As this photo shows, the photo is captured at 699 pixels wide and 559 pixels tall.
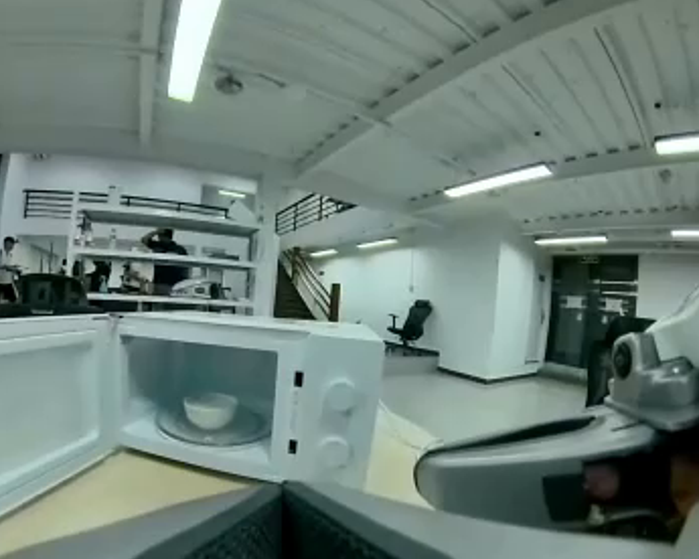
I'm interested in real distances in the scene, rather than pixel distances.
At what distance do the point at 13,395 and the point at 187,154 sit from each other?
3.669m

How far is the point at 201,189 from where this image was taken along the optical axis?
5.295m

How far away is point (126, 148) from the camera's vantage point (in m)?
2.777

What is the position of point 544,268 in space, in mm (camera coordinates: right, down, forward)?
(3786, -312, 5806)

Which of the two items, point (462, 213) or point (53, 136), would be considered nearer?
point (53, 136)

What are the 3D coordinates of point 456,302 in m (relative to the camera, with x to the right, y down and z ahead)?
(1.844, 0.365, 5.309)

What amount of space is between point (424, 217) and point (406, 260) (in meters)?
0.862

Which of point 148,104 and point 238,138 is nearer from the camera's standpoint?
point 148,104

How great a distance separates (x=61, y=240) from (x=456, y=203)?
6.666 metres

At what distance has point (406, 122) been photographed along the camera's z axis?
3.030m

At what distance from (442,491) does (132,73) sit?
314.1 centimetres

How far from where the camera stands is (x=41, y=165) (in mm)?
3733

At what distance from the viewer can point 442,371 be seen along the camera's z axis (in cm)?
539.6

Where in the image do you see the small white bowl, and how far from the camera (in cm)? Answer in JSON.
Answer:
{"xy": [209, 414], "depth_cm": 44.8}

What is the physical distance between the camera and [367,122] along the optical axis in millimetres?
2944

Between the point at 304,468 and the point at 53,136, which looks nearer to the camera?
the point at 304,468

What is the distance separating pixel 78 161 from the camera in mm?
4112

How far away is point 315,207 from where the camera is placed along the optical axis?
6065 mm
